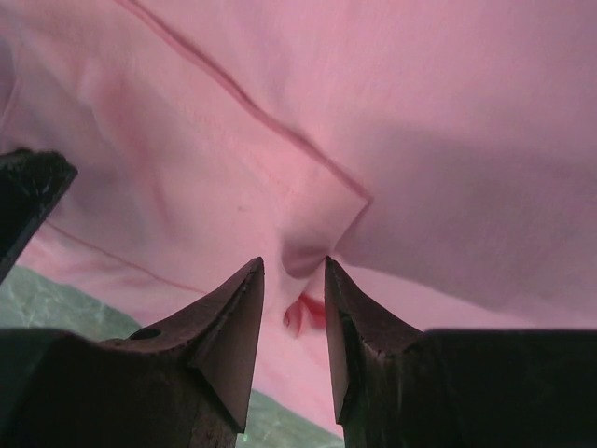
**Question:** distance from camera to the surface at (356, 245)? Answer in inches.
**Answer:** 5.9 in

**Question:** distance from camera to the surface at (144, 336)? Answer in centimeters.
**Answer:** 7.4 cm

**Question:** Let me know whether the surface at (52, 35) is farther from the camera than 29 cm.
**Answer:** no

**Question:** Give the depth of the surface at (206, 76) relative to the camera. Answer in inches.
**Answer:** 5.3 in

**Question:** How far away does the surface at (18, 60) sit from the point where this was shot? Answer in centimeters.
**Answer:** 17.0 cm

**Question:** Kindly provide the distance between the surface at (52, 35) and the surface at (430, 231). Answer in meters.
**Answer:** 0.175 m

